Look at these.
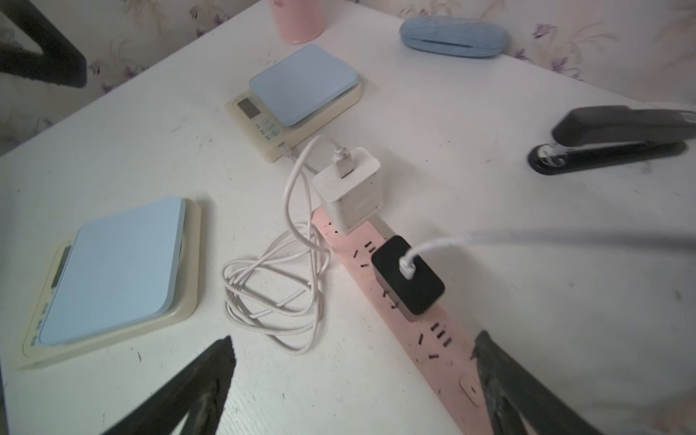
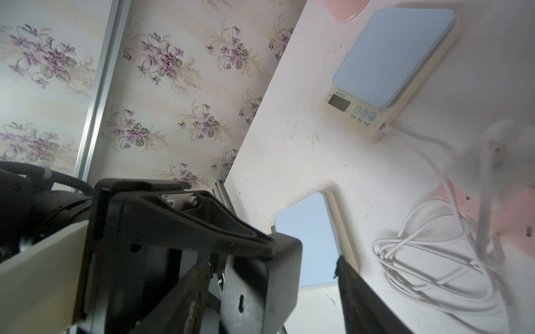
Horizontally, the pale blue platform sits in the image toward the right.
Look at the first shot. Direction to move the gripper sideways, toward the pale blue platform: left.
